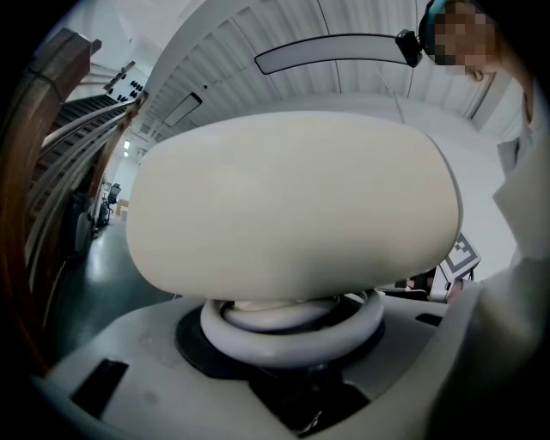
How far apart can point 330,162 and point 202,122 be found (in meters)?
2.943

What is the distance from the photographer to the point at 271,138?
0.140 ft

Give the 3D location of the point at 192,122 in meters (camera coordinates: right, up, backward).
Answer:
(-1.636, 1.876, -1.904)

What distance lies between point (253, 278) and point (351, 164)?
60 mm

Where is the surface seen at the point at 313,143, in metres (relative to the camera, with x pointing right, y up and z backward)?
(0.013, 0.028, -0.042)

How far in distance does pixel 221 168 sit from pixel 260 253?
1.39 inches

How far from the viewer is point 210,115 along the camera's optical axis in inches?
67.61

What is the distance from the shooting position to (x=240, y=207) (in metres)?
0.045

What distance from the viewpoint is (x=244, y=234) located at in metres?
0.047

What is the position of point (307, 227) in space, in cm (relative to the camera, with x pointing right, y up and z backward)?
(1.1, -0.3, -4.6)

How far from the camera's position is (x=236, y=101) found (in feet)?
4.612

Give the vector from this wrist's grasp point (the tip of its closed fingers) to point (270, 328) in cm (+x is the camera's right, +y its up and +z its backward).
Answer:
(-1.1, -0.5, 5.3)

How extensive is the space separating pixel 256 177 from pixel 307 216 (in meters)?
0.023

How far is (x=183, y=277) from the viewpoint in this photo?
5.4cm

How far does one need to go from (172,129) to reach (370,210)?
3544 millimetres

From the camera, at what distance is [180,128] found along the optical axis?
6.578 ft

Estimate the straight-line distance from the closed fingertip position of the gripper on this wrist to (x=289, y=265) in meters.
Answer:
0.069

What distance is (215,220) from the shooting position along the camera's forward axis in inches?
1.82

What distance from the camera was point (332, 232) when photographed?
46mm

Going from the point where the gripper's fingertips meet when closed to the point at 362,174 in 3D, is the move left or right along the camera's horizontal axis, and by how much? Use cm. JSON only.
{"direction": "right", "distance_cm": 2.5}

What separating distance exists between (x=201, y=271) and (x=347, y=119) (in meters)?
0.091
